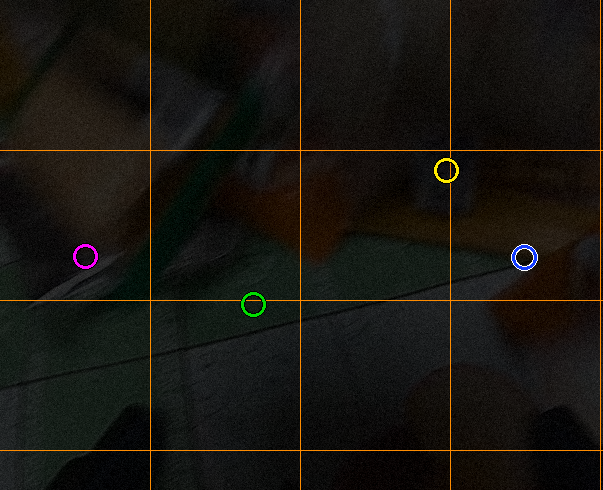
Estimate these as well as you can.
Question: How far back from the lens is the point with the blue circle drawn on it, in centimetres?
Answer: Roughly 14.1cm

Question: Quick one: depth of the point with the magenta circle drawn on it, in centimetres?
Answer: Roughly 10.6cm

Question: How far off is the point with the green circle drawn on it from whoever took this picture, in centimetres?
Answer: Roughly 13.9cm

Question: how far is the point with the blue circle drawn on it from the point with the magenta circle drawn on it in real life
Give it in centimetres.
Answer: Roughly 13.6cm

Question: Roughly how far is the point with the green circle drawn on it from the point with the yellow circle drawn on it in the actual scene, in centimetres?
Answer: Roughly 7.5cm

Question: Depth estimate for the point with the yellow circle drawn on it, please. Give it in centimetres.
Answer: Roughly 13.8cm

